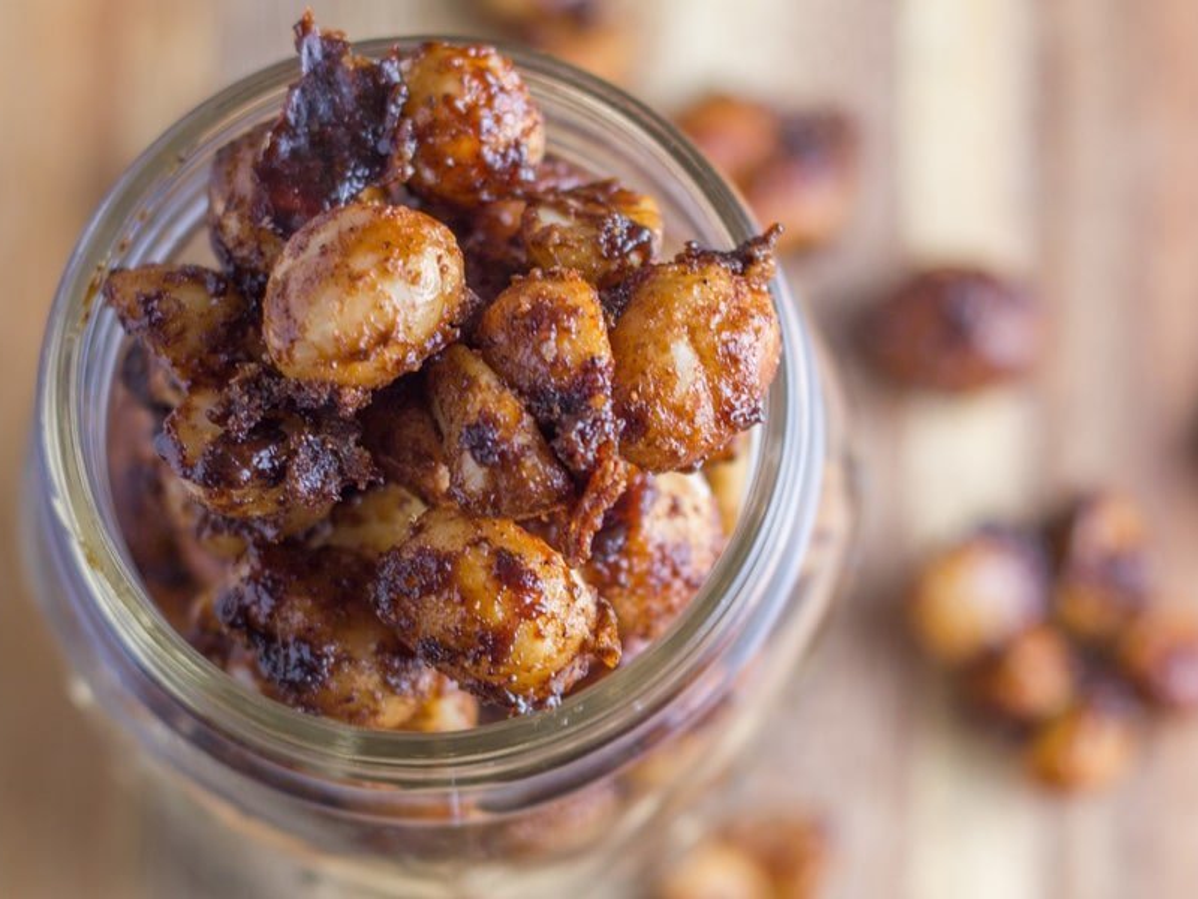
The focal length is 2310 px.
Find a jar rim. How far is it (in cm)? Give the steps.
Position in the image: (487, 743)
Edge pixels: (44, 444), (798, 558)
Apparent size = sqrt((798 - 44)^2 + (558 - 444)^2) = 763 px
Actual size ≈ 6.5 cm
Depth = focal length * actual size / apparent size = 2310 * 6.5 / 763 = 19.7 cm
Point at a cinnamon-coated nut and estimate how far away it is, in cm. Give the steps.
Position in the image: (954, 330)
Edge pixels: (866, 334), (1040, 325)
Apparent size = sqrt((1040 - 866)^2 + (334 - 325)^2) = 174 px
Actual size ≈ 2.3 cm
Depth = focal length * actual size / apparent size = 2310 * 2.3 / 174 = 30.5 cm
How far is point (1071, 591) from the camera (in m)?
0.301
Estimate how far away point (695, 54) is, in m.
0.312
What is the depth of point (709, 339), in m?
0.185
